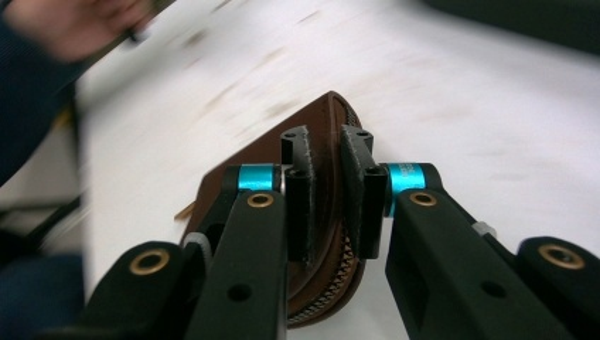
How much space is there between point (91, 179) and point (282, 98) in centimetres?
19.9

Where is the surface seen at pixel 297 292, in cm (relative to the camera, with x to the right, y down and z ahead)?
(-0.1, 4.2, 10.4)

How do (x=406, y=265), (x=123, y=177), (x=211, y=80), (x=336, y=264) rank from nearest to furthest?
1. (x=406, y=265)
2. (x=336, y=264)
3. (x=123, y=177)
4. (x=211, y=80)

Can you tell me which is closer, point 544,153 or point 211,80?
point 544,153

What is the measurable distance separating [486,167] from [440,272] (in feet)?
0.35

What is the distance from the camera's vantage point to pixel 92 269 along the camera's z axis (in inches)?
8.44

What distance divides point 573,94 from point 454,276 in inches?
5.75

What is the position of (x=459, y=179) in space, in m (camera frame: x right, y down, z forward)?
(0.074, 0.004, 0.143)

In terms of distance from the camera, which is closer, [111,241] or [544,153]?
[544,153]

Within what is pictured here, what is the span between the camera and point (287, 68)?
0.821 ft

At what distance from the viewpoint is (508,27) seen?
0.576 ft

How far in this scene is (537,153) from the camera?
0.441 ft

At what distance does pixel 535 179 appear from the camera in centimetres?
12.9

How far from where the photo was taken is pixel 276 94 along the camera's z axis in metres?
0.24

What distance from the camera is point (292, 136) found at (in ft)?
0.37

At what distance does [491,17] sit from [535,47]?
31 mm

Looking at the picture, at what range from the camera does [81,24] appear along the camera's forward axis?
1.015ft
